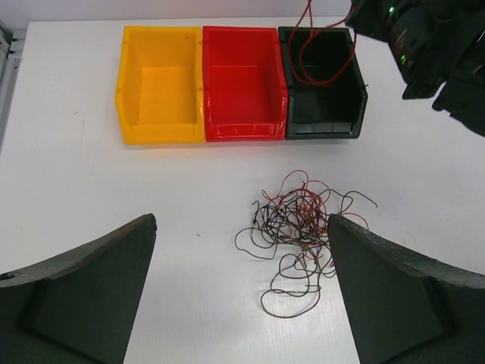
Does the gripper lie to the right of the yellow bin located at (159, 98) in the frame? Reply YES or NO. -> YES
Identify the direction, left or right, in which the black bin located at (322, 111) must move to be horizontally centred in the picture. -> left
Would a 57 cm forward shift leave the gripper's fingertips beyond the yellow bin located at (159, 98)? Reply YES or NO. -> YES
